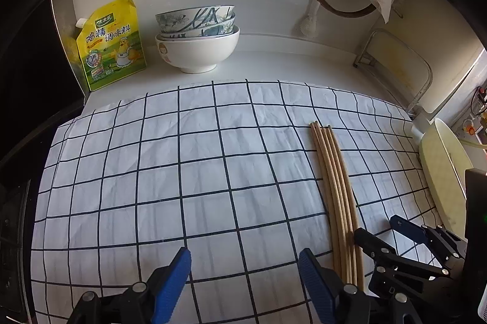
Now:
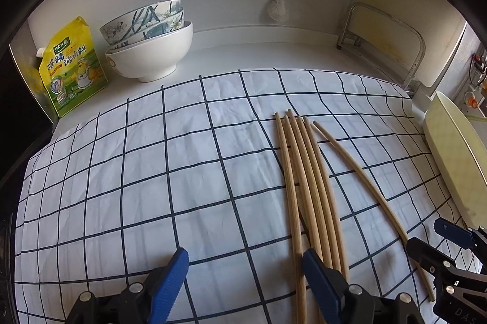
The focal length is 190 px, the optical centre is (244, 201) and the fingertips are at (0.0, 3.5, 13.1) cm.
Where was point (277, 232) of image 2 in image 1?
[309, 212]
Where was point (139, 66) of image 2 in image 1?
[189, 58]
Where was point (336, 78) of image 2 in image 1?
[353, 99]
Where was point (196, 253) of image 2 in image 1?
[249, 221]
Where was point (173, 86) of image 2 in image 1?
[222, 83]
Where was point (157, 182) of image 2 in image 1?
[215, 163]
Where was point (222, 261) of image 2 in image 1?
[270, 228]
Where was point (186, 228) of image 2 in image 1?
[242, 201]
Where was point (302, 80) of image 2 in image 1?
[327, 97]
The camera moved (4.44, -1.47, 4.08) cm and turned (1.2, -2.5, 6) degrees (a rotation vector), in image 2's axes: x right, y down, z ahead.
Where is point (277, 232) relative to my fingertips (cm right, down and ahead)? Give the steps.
Match in image 1: (309, 212)
Lens distortion: small
With the camera's turn undone = (309, 212) rotated by (-1.2, 2.5, -6) degrees = (319, 209)
Shift in x = 319 - 277 = 42 px
Pixels from centre = 319 - 244 = 75 px
Depth = (focal length · move right - pixels from centre · move ahead) / shift = (190 · 4.44 - 75 · 4.08) / 42 = (843.6 - 306) / 42 = 537.6 / 42 = 12.8 cm
Right of the camera = (x - centre x) · depth / focal length = (277 - 244) · 12.8 / 190 = 2.2 cm
Down from the camera = (y - centre y) · depth / focal length = (232 - 201) · 12.8 / 190 = 2.1 cm
Offset = (right, down, depth) - fingertips = (2.2, 2.1, 12.8) - (0.0, 3.5, 13.1) = (2.2, -1.4, -0.3) cm
Between the fingers? maybe
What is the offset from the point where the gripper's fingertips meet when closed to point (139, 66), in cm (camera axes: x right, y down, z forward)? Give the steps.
Match in image 1: (189, 58)
Lens distortion: too large to triangulate
Depth by eye ≈ 15.9 cm
Right of the camera ≈ -12.8 cm
Down from the camera ≈ -16.4 cm
Offset = (right, down, depth) - fingertips = (-12.8, -16.4, 15.9) - (0.0, 3.5, 13.1) = (-12.8, -19.9, 2.8) cm
Between the fingers? no
